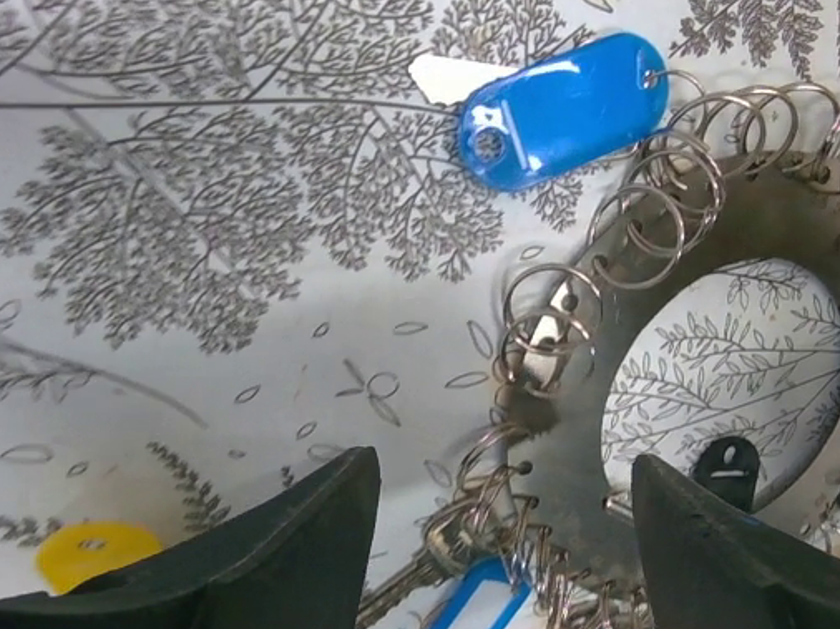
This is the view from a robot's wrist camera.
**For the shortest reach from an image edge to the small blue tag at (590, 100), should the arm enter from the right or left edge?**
Right.

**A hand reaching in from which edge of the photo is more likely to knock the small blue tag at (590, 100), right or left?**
Right.

